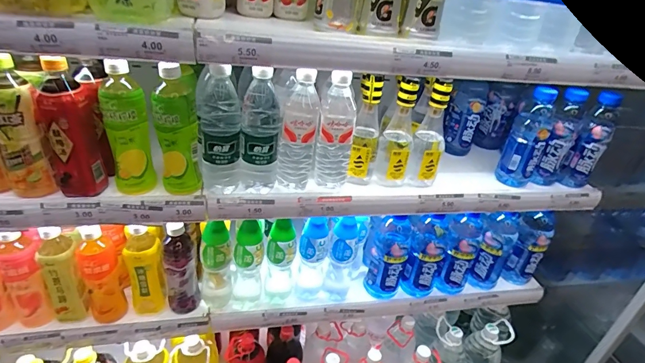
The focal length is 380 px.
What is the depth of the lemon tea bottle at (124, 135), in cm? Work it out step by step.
Edges: (115, 59), (135, 195)
Actual size ~ 22.0 cm
Size in pixels = sqrt((135 - 115)**2 + (195 - 59)**2) = 137 px
Depth = focal length * actual size / size in pixels = 380 * 22.0 / 137 = 61.0 cm
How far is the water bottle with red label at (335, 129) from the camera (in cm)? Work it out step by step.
Edges: (343, 70), (330, 188)
Actual size ~ 21.7 cm
Size in pixels = sqrt((343 - 330)**2 + (188 - 70)**2) = 119 px
Depth = focal length * actual size / size in pixels = 380 * 21.7 / 119 = 69.3 cm
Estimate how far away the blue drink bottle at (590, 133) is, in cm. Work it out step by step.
Edges: (615, 91), (571, 187)
Actual size ~ 22.6 cm
Size in pixels = sqrt((615 - 571)**2 + (187 - 91)**2) = 106 px
Depth = focal length * actual size / size in pixels = 380 * 22.6 / 106 = 81.0 cm
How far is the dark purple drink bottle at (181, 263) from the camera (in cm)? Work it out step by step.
Edges: (176, 222), (184, 314)
Actual size ~ 19.0 cm
Size in pixels = sqrt((184 - 176)**2 + (314 - 222)**2) = 92 px
Depth = focal length * actual size / size in pixels = 380 * 19.0 / 92 = 78.5 cm
